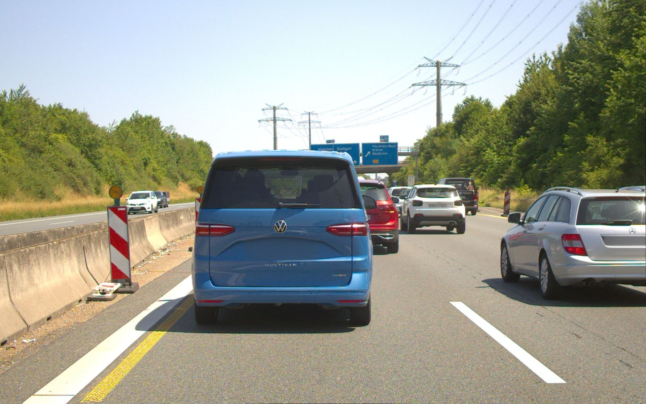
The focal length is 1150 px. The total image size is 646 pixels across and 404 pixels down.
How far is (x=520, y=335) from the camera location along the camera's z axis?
11584mm

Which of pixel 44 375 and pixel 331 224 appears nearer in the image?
pixel 44 375

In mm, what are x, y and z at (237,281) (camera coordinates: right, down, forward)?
(-839, 833, 11561)

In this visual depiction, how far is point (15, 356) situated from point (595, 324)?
614 centimetres

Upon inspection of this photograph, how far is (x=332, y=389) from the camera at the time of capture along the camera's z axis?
8603mm

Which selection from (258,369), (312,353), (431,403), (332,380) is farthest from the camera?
(312,353)

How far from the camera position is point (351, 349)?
10550 millimetres

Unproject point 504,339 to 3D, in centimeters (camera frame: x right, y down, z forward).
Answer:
(181, 139, 1139)

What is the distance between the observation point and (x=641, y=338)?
11.4 meters

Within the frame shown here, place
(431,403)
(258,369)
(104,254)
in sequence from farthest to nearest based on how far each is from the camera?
(104,254)
(258,369)
(431,403)

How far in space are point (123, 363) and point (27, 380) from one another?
103cm

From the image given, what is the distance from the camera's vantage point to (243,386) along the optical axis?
8.68m

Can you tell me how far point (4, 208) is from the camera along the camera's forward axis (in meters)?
76.0

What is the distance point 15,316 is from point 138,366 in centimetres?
217

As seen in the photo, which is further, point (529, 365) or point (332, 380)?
point (529, 365)

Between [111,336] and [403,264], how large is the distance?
10.8 metres

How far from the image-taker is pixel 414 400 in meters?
8.17

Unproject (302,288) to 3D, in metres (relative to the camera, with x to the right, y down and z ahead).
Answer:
(-0.19, 0.90, 11.55)

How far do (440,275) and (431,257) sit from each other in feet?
16.7

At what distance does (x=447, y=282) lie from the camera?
17.6m

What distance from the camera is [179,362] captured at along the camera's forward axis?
9849 mm

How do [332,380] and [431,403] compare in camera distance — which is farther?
[332,380]

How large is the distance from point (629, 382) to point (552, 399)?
1.11 metres
